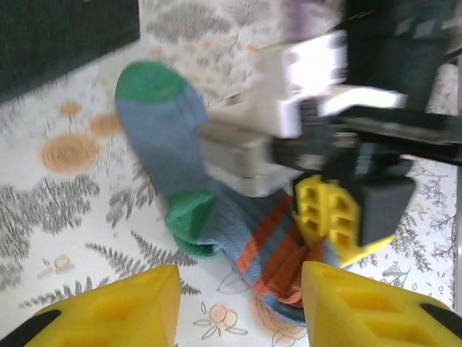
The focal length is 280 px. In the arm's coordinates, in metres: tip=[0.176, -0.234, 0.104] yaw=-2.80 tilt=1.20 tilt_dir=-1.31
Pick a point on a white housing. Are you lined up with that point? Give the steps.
White housing: at (307, 72)
Where the gripper would land if it went straight down: (206, 339)
Gap right in the image ≈ 0.011 m
Gap up in the image ≈ 0.043 m
Image right, in the arm's axes = (cos(yaw), sin(yaw)) = (cos(-2.80), sin(-2.80)) = (-0.942, -0.335)
Image up, in the arm's axes = (-sin(yaw), cos(yaw)) = (0.335, -0.942)
Move = gap right × image right + gap up × image up = 0.011 × (-0.942, -0.335) + 0.043 × (0.335, -0.942) = (0.004, -0.044) m
New position = tip + move = (0.176, -0.234) + (0.004, -0.044) = (0.180, -0.278) m
Distance to move = √(0.004² + (-0.044)²) = 0.044 m
Lined up (within 0.02 m)? 0.044 ≥ 0.02, so no
